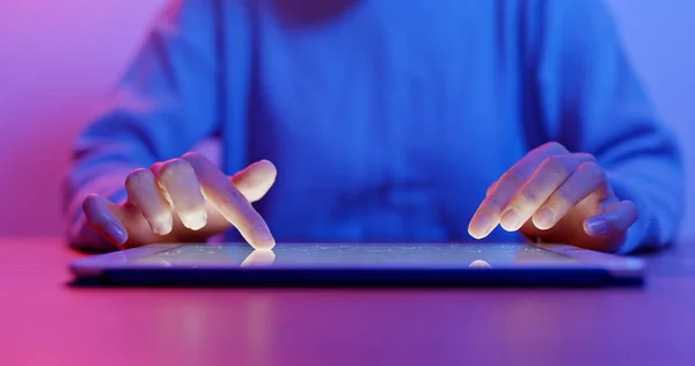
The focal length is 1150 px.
How far away from the viewer does the tablet located at (358, 266) sit?
[A] 293 millimetres
[B] 550 millimetres
B
Does the point at (482, 225) sit beyond the 500 millimetres mark from the camera?
[A] No
[B] Yes
B
Can you measure the point at (482, 225) to the tablet located at (358, 266)?
[A] 133 millimetres
[B] 425 millimetres
[C] 757 millimetres
[D] 238 millimetres
A
Depth to the point at (571, 276), please.
[A] 329 millimetres
[B] 117 millimetres
[C] 551 millimetres
[D] 196 millimetres
C
How far does the point at (557, 171) sit from the point at (549, 178) (mm)? Roughly is fine.
10 millimetres.
what is distance of the point at (557, 171) to the camera
[A] 701 millimetres
[B] 342 millimetres
A
What's the depth of the point at (549, 178) in this frame?
[A] 349 millimetres
[B] 175 millimetres
[C] 88 millimetres
[D] 695 millimetres
D
